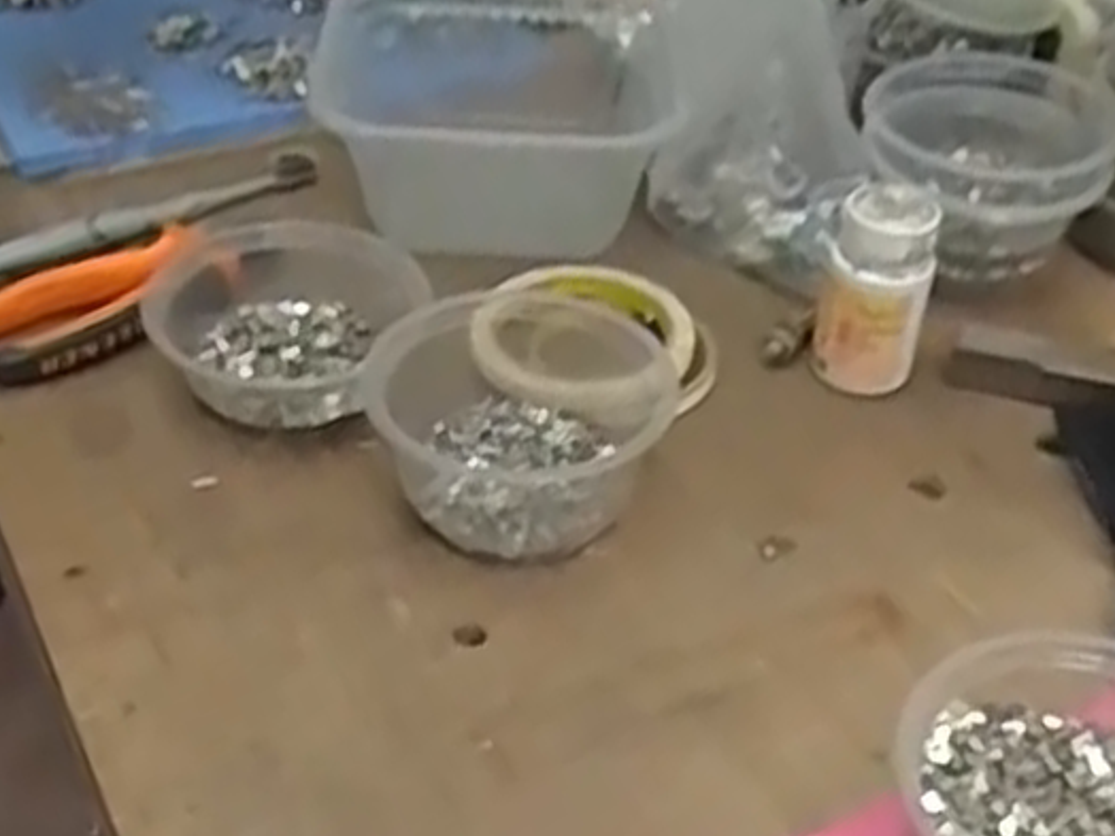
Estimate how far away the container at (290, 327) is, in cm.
65.3
